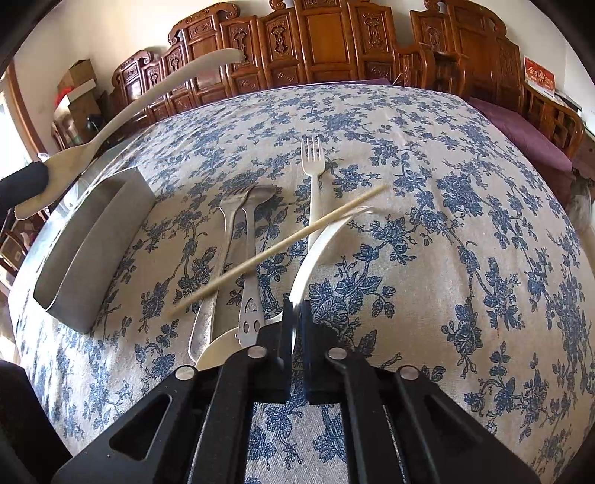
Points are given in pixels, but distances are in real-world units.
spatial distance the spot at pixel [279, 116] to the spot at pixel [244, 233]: 28.1 cm
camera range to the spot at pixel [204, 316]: 14.7 cm
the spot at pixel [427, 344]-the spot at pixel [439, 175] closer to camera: The spot at pixel [427, 344]
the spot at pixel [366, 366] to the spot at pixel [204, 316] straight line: 11.7 cm
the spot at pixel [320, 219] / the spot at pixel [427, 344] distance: 12.0 cm
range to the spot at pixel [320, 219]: 17.8 cm
